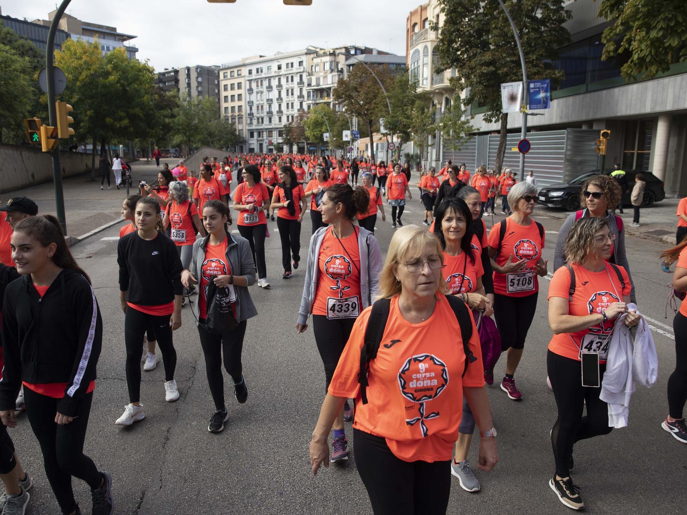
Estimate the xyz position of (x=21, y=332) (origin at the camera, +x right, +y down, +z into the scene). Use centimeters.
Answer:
(-176, 41, 283)

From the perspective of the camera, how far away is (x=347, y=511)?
315cm

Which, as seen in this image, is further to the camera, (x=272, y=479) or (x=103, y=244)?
(x=103, y=244)

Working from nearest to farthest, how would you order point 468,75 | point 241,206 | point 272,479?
point 272,479, point 241,206, point 468,75

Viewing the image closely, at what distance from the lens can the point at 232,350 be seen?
419cm

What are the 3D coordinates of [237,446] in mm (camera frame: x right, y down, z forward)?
(-803, 1431, 3921)

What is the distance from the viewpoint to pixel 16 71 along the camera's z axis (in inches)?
882

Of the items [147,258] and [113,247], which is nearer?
[147,258]

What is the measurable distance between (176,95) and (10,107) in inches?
2368

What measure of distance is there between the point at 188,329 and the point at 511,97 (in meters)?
18.1

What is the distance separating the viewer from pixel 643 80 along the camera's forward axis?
75.2 ft

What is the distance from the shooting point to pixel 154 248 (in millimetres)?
4380

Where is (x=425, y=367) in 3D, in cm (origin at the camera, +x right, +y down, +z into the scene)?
(34, 46, 218)

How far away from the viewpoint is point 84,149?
4349cm

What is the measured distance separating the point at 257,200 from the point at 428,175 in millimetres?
9073

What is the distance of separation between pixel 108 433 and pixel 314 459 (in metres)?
2.57

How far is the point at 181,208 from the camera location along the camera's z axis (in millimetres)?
7403

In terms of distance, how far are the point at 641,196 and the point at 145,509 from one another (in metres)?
16.7

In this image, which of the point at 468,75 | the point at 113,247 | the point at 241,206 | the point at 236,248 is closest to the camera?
the point at 236,248

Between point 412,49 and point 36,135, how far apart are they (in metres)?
44.9

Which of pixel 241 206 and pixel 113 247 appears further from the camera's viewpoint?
pixel 113 247

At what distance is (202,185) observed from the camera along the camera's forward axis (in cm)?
986

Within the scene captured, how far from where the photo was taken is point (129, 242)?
14.5 ft
